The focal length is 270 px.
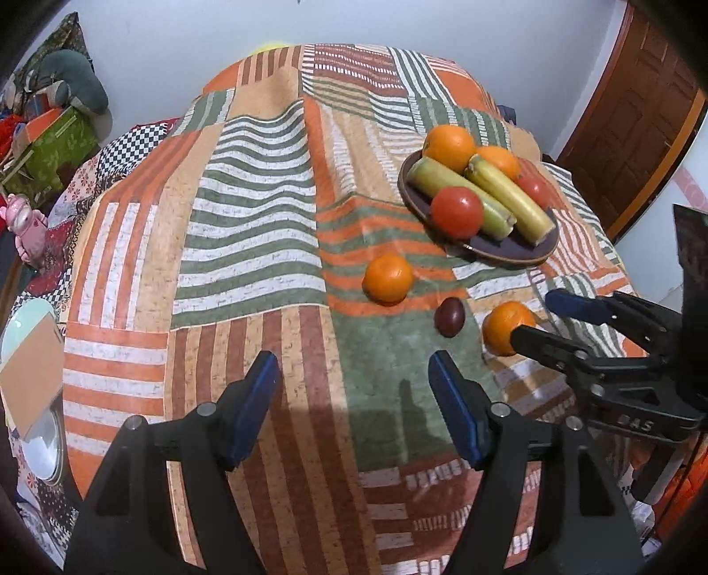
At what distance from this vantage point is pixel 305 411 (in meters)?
0.13

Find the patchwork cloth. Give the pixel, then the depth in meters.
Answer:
(248, 248), 0.201 meters

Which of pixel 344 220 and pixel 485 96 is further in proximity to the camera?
pixel 485 96

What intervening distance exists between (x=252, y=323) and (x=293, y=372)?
4.3 centimetres

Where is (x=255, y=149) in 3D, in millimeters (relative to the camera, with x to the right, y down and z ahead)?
(-113, -155, 269)

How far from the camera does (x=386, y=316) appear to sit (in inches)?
7.44

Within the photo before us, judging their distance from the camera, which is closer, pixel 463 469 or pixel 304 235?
pixel 463 469

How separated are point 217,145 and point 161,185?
9.8 centimetres

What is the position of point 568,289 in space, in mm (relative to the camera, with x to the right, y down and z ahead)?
(212, 4, 208)

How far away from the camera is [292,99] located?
0.29m

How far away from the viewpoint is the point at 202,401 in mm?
133

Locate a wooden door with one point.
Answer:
(637, 133)

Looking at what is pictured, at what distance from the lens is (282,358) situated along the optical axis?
0.472 feet

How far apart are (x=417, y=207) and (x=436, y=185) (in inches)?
1.21

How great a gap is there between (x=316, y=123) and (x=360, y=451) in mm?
311

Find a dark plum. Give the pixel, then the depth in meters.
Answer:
[449,316], 0.175 meters

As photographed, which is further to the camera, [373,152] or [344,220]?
[373,152]

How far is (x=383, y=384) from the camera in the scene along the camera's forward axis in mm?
148

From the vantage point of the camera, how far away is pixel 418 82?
432mm

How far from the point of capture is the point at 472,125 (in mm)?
407

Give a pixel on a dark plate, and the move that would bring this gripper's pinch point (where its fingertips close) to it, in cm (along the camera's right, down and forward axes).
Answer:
[500, 252], offset (13.4, -6.5, 9.3)
